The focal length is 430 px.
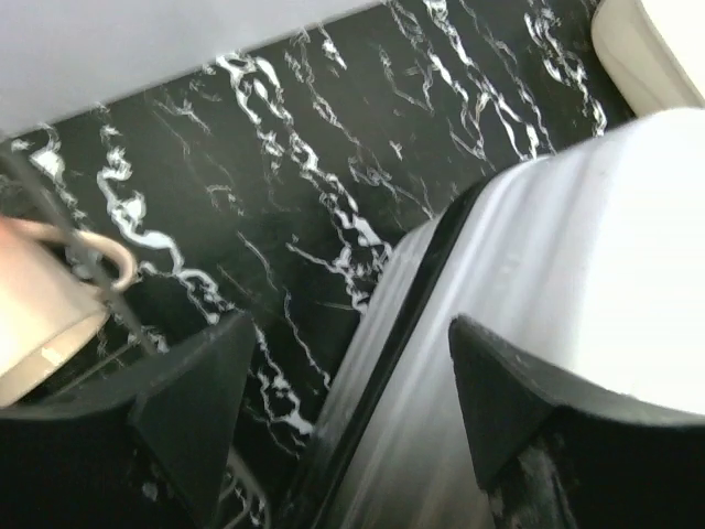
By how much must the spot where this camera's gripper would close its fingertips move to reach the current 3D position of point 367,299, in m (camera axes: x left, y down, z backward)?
(-0.013, 0.006, -0.209)

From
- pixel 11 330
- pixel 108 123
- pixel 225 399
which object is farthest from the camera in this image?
pixel 108 123

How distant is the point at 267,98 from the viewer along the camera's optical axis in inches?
13.91

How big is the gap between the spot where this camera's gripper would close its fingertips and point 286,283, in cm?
19.4

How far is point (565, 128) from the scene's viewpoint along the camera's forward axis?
46.1 centimetres

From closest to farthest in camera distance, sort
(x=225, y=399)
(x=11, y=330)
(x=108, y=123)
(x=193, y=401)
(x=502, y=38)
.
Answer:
1. (x=193, y=401)
2. (x=225, y=399)
3. (x=11, y=330)
4. (x=108, y=123)
5. (x=502, y=38)

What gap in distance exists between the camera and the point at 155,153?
1.042 feet

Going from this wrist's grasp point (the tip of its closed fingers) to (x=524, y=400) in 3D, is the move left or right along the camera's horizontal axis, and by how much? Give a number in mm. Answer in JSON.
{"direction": "right", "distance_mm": 36}

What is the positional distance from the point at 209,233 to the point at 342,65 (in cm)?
19.2

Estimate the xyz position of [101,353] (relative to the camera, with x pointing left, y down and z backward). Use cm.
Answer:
(17.0, 5.7, -28.7)

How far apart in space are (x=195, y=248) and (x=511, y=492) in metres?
0.279

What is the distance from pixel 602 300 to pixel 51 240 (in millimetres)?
299

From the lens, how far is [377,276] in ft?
1.193

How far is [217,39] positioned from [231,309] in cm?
20.3

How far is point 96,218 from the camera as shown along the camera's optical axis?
298 millimetres

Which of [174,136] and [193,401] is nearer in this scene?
[193,401]

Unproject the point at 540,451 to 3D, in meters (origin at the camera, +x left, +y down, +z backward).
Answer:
(-0.034, 0.033, -0.078)

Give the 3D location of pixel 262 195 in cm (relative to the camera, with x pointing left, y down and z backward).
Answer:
(7.2, -5.8, -34.0)

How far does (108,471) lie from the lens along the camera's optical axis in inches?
2.58

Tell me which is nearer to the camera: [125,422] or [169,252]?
[125,422]

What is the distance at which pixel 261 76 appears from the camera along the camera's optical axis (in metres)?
0.355

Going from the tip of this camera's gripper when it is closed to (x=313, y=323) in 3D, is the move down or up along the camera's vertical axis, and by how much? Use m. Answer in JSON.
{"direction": "down", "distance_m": 0.024}

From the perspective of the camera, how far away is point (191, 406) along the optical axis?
98mm

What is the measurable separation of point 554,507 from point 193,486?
7.7cm

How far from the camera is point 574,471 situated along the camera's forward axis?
0.215 feet

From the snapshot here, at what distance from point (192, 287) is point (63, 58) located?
161 mm

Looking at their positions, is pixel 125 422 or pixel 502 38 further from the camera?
pixel 502 38
